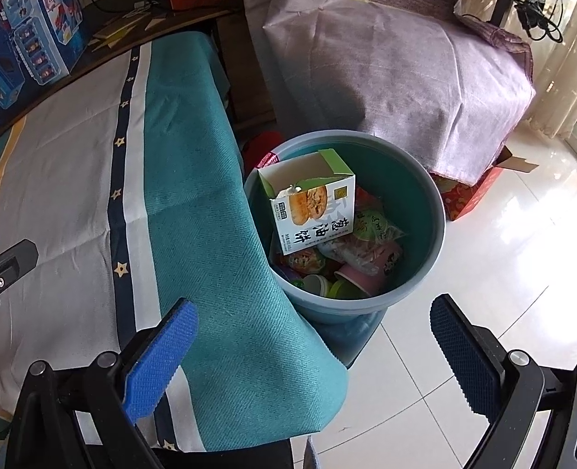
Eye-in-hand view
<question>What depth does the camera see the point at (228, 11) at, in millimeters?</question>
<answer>459</answer>
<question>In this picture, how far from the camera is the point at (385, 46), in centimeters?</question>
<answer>36.7</answer>
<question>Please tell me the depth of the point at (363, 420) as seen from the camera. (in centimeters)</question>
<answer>54.5</answer>
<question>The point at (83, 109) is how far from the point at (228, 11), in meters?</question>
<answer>0.354</answer>
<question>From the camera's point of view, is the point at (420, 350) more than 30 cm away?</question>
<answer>Yes.</answer>
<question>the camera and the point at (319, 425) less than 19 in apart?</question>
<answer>Yes.</answer>
